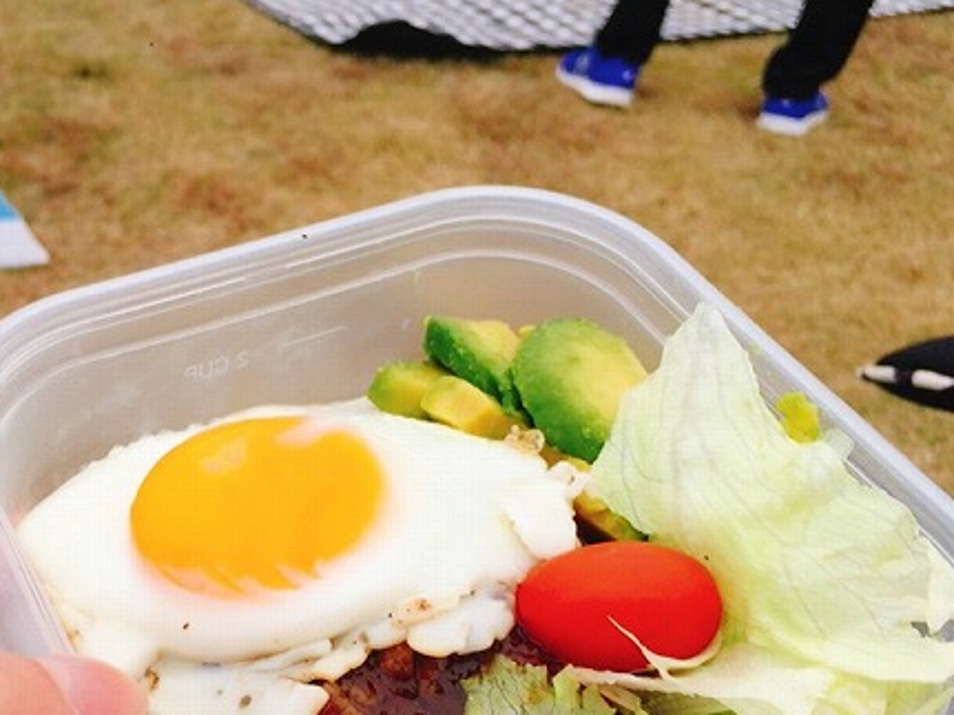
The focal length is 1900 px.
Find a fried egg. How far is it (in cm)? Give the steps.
Position in the image: (288, 558)
Edge pixels: (54, 603), (567, 505)
Size in pixels = sqrt((567 - 54)^2 + (603 - 505)^2) = 522 px
Actual size ≈ 8.0 cm
Depth = focal length * actual size / size in pixels = 1900 * 8.0 / 522 = 29.1 cm
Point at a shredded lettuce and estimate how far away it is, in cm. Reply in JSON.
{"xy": [784, 614], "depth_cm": 28.5}
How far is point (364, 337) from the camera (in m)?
0.356
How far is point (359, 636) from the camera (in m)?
0.286
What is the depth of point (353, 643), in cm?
28.6
